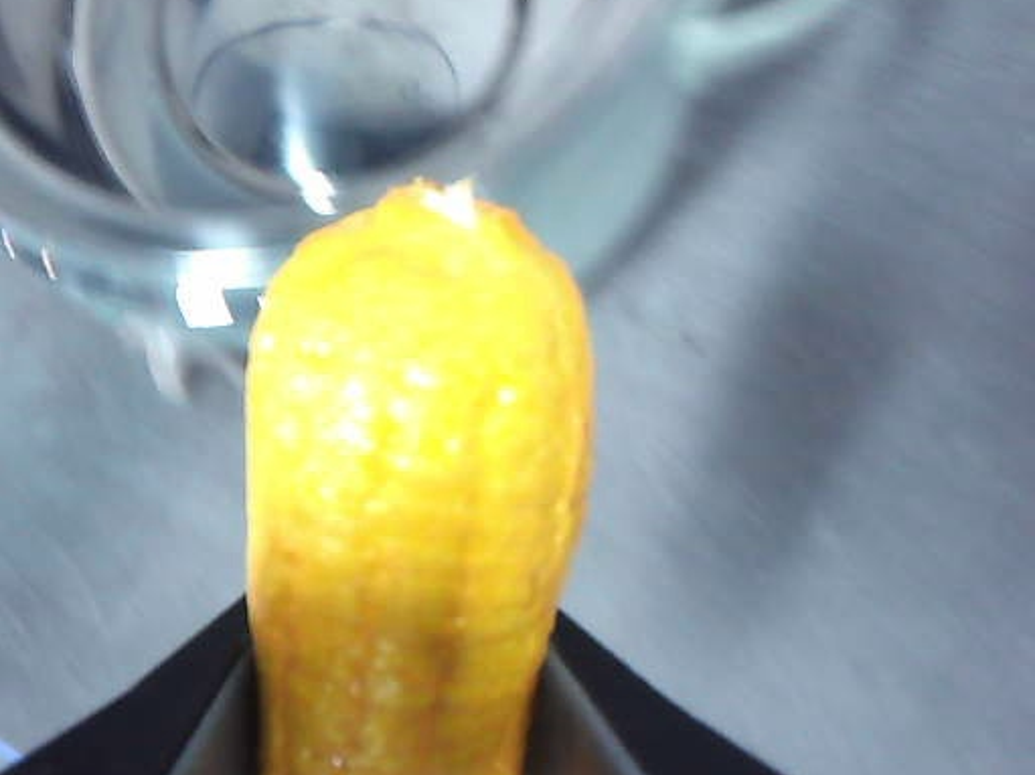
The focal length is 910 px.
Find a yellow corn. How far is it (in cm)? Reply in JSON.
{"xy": [412, 563], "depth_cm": 9.2}
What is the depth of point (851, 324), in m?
0.318
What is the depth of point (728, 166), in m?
0.331
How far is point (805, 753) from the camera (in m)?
0.306
